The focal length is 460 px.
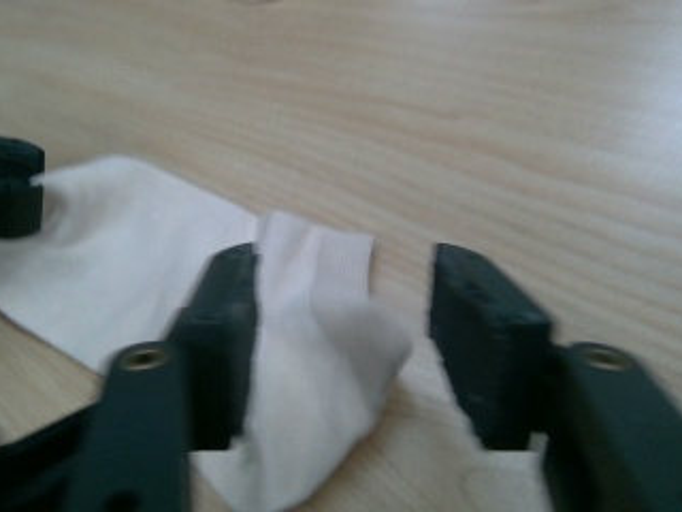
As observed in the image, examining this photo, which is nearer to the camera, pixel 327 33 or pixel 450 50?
pixel 450 50

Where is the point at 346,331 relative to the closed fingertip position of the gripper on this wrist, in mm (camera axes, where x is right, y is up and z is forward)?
(1, -14, 11)

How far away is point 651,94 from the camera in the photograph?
192 mm

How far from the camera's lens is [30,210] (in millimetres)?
170

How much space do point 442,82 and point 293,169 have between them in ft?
0.27

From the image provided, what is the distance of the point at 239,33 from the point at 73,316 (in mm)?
188

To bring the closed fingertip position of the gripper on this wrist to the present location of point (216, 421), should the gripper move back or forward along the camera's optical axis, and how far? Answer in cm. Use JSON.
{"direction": "back", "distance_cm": 4.2}

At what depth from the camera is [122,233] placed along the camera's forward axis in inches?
7.39

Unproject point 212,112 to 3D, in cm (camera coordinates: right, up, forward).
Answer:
(-6.5, 7.3, 23.0)

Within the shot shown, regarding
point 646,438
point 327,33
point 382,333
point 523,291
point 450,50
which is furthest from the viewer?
point 327,33

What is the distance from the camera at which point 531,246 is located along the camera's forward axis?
0.16 metres

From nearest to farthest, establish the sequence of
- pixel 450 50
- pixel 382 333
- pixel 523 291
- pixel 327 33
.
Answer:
pixel 523 291, pixel 382 333, pixel 450 50, pixel 327 33

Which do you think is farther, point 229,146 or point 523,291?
point 229,146

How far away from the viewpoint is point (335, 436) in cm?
12.0

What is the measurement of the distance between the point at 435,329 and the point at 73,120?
0.24 metres

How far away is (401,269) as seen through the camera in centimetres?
16.3

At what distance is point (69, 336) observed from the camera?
0.17m

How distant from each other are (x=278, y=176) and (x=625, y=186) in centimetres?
13.0

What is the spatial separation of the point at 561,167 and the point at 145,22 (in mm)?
270

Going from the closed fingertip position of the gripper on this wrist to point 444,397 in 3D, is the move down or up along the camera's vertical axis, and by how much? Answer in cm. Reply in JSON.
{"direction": "down", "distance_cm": 3.5}

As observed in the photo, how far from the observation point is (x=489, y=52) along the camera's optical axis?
0.22 metres

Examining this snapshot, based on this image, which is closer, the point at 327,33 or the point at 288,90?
the point at 288,90

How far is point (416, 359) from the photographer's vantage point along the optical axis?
0.14 m

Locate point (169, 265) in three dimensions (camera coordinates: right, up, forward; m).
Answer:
(-0.066, -0.004, 0.174)

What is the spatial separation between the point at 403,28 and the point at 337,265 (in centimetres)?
15.1

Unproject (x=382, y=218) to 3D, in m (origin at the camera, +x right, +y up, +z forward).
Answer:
(0.015, 0.014, 0.177)

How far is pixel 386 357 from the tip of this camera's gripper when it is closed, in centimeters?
2.5
